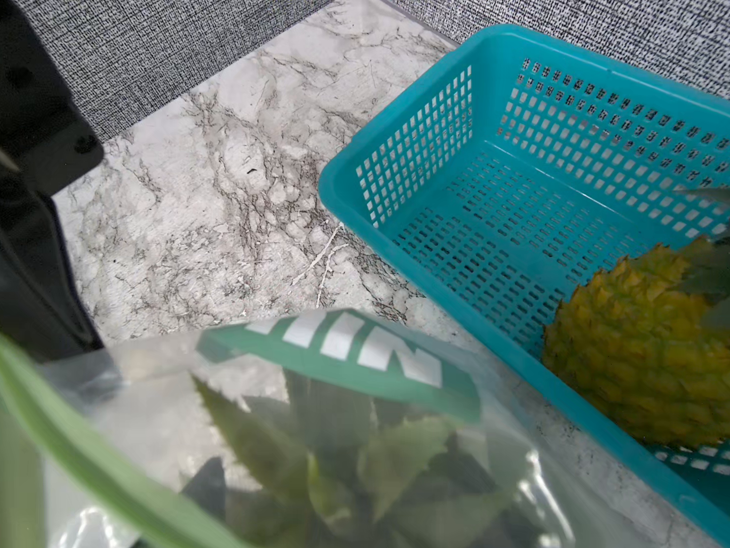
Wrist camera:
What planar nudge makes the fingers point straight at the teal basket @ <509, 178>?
Right by 19.3 centimetres; up by 2.3 centimetres.
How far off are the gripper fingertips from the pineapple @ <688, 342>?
Approx. 18.6 centimetres.
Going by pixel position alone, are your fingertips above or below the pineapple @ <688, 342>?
Below.
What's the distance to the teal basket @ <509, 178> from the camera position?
Approx. 38.6 centimetres.
